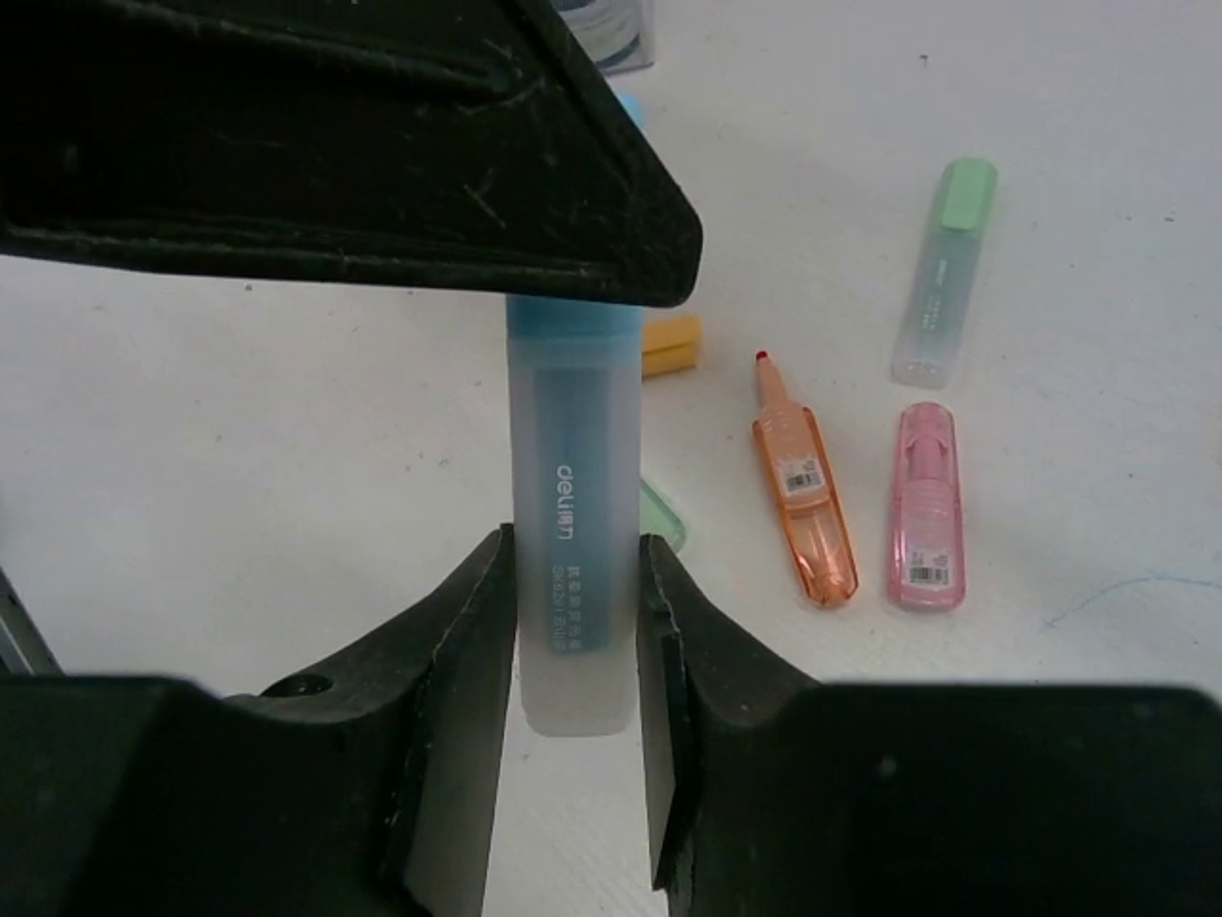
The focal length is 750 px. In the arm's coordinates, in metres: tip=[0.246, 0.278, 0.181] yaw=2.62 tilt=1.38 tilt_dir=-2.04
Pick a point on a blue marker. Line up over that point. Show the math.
Blue marker: pixel (569, 497)
Going straight down, the gripper lands at: (579, 553)
Gap right in the picture: about 0.005 m
Gap up in the picture: about 0.002 m
Picture right, in the arm's axes = (cos(yaw), sin(yaw)) = (cos(2.62), sin(2.62)) = (-0.867, 0.498)
Picture up, in the arm's axes = (-sin(yaw), cos(yaw)) = (-0.498, -0.867)
Move = gap right * picture right + gap up * picture up = 0.005 * (-0.867, 0.498) + 0.002 * (-0.498, -0.867) = (-0.005, 0.001) m
New position = tip + move = (0.246, 0.278) + (-0.005, 0.001) = (0.241, 0.279) m
Length of the move = sqrt((-0.005)^2 + 0.001^2) = 0.005 m
Lined up before moving (within 0.02 m)? 0.005 < 0.02, so yes
